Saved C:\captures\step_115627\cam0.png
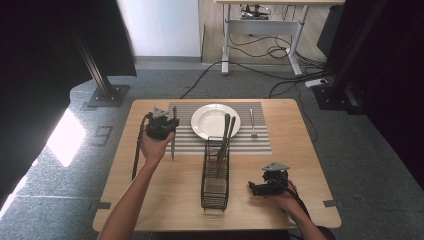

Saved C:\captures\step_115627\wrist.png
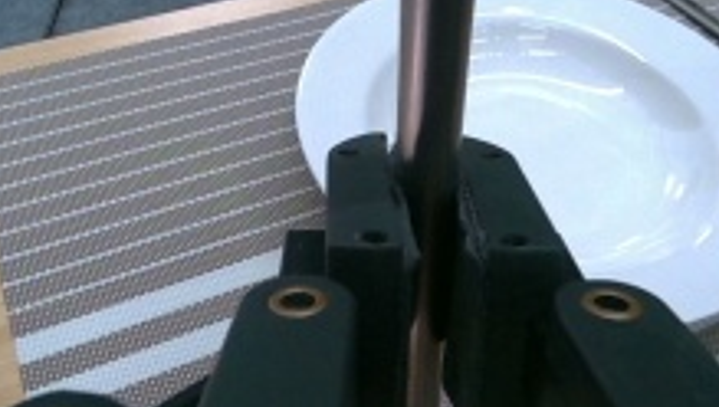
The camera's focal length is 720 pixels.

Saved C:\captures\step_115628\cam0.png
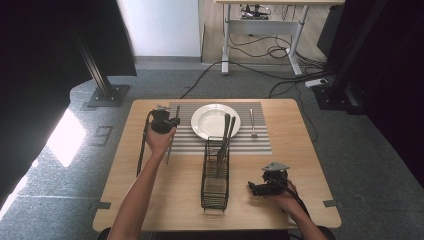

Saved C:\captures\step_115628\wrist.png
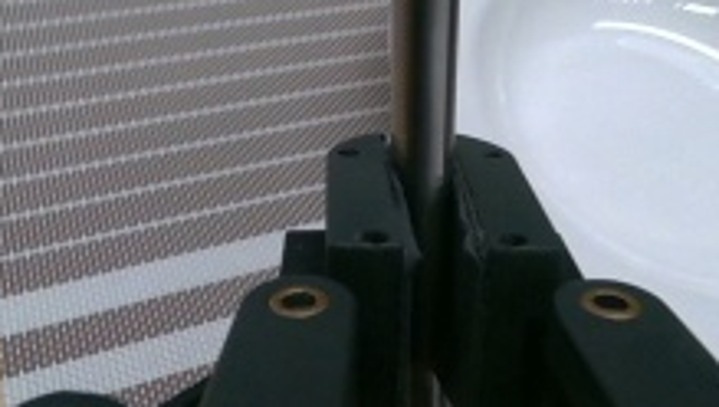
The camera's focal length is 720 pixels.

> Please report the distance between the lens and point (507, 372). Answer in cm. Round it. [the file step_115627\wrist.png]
Around 8 cm.
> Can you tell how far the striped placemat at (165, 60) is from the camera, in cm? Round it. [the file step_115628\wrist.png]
25 cm.
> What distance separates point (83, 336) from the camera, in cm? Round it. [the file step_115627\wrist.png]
That's 26 cm.
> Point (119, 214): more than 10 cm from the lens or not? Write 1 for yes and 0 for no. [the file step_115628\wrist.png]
1
